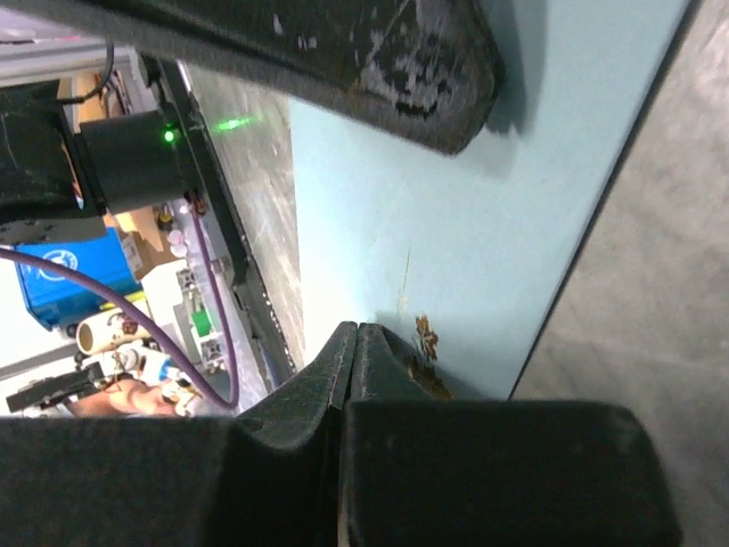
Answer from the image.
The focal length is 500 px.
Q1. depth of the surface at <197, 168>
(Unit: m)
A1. ~0.322 m

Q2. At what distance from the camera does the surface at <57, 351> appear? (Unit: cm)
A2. ~249.4 cm

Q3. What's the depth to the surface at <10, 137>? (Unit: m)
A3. ~0.281 m

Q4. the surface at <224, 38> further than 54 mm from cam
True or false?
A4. True

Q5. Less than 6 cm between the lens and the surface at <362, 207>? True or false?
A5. False

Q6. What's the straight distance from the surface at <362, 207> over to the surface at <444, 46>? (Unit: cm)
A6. ~7.0 cm

